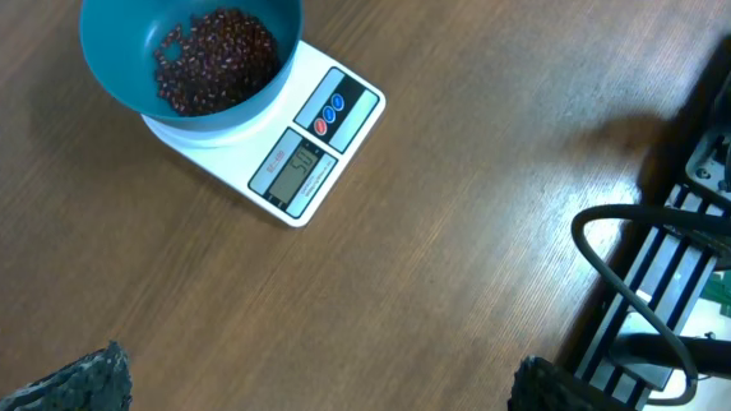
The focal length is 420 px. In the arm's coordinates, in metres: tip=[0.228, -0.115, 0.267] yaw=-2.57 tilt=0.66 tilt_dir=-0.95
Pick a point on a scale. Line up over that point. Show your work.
Scale: at (278, 157)
Where the gripper would land: (338, 329)
Gap right in the picture: about -0.054 m
Gap up in the picture: about 0.153 m
Picture right, in the arm's axes = (cos(yaw), sin(yaw)) = (cos(-2.57), sin(-2.57)) = (-0.841, -0.541)
Picture up, in the arm's axes = (-sin(yaw), cos(yaw)) = (0.541, -0.841)
Move = gap right * picture right + gap up * picture up = -0.054 * (-0.841, -0.541) + 0.153 * (0.541, -0.841) = (0.128, -0.099) m
Goal = tip + move = (0.228, -0.115) + (0.128, -0.099) = (0.356, -0.214) m
Length of the move = sqrt(0.128^2 + (-0.099)^2) = 0.162 m
Lined up before moving (within 0.02 m)? 0.162 >= 0.02, so no
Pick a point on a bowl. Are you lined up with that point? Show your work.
Bowl: at (125, 26)
Where the gripper would land: (338, 329)
Gap right in the picture: about -0.179 m
Gap up in the picture: about 0.250 m
Picture right, in the arm's axes = (cos(yaw), sin(yaw)) = (cos(-2.57), sin(-2.57)) = (-0.841, -0.541)
Picture up, in the arm's axes = (-sin(yaw), cos(yaw)) = (0.541, -0.841)
Move = gap right * picture right + gap up * picture up = -0.179 * (-0.841, -0.541) + 0.250 * (0.541, -0.841) = (0.286, -0.113) m
Goal = tip + move = (0.228, -0.115) + (0.286, -0.113) = (0.514, -0.228) m
Length of the move = sqrt(0.286^2 + (-0.113)^2) = 0.308 m
Lined up (within 0.02 m)? 0.308 >= 0.02, so no
